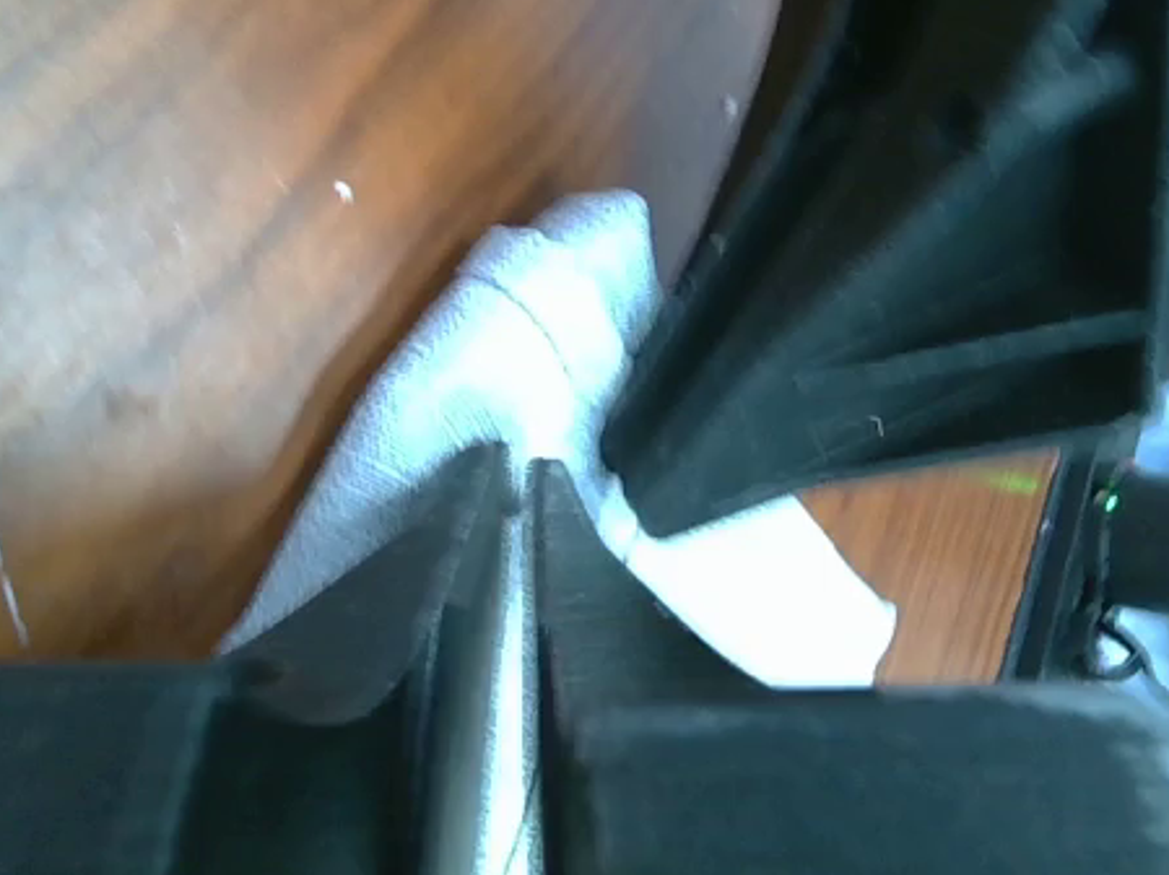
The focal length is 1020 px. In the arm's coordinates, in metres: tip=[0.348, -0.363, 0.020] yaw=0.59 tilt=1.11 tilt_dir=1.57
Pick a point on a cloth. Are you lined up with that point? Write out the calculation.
Cloth: pixel (515, 359)
Going straight down, the gripper lands at: (461, 468)
Offset right in the image ≈ -0.001 m
Offset up in the image ≈ 0.017 m
Image right, in the arm's axes = (cos(yaw), sin(yaw)) = (cos(0.59), sin(0.59)) = (0.831, 0.556)
Image up, in the arm's axes = (-sin(yaw), cos(yaw)) = (-0.556, 0.831)
Move = offset right · image right + offset up · image up = -0.001 · (0.831, 0.556) + 0.017 · (-0.556, 0.831) = (-0.010, 0.014) m
Target = tip + move = (0.348, -0.363) + (-0.010, 0.014) = (0.338, -0.349) m
Length of the move = √((-0.010)² + 0.014²) = 0.017 m
Lined up (within 0.02 m)? 0.017 < 0.02, so yes
